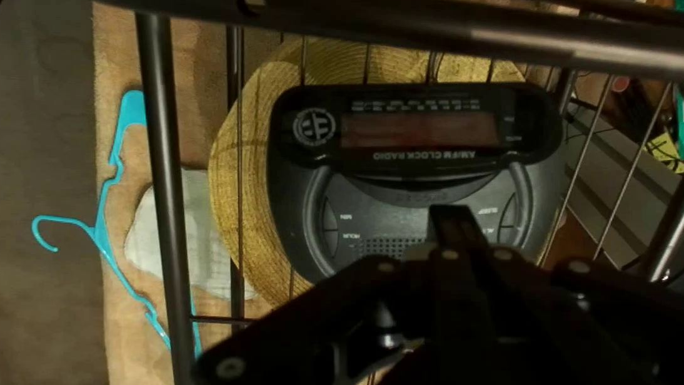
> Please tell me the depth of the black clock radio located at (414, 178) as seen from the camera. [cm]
19.3 cm or so.
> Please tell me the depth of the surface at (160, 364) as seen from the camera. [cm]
75.6 cm or so.
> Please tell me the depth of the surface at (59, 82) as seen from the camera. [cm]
135.0 cm or so.
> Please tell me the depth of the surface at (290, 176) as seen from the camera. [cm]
20.2 cm or so.
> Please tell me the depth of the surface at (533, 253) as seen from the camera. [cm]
21.5 cm or so.
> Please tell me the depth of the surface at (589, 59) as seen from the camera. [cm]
13.2 cm or so.
